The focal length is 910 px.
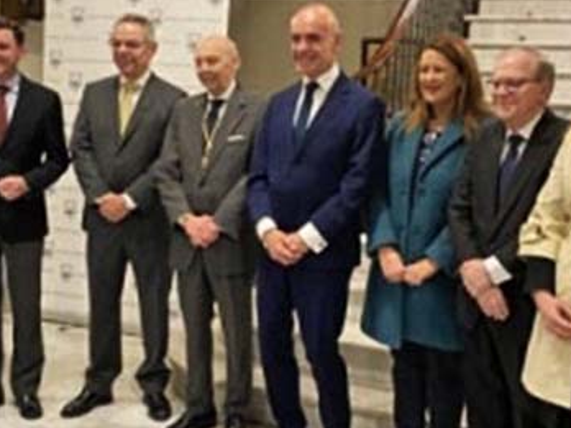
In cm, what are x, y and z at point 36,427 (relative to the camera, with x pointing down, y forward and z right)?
(79, 340, -92)

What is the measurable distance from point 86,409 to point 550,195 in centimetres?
213

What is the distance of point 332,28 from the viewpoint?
2.77 m

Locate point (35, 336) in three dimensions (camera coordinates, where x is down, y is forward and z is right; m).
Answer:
(0.47, 3.52, -0.96)

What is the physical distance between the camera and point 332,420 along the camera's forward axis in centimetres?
289

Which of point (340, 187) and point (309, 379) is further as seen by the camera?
point (309, 379)

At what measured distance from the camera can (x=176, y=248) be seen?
3270 mm

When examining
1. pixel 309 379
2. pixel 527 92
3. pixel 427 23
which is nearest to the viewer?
pixel 527 92

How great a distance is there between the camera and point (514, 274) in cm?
240

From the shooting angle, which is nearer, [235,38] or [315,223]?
[315,223]

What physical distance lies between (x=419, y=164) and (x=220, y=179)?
2.48ft

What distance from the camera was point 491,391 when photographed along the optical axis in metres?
2.55

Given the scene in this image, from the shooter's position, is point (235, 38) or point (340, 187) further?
point (235, 38)

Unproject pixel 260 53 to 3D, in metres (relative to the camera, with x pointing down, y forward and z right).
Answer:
(-1.30, 7.35, -0.21)

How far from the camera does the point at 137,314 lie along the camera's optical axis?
4588 mm

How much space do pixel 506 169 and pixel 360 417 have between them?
4.09 feet

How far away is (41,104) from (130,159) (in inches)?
15.6

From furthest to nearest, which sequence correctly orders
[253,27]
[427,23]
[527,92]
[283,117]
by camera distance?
1. [253,27]
2. [427,23]
3. [283,117]
4. [527,92]

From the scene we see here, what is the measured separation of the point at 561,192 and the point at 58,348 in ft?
9.64

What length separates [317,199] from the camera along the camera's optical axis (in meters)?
2.76

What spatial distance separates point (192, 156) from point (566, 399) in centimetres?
162

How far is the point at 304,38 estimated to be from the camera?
2755 millimetres

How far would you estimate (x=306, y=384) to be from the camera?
3.55 metres
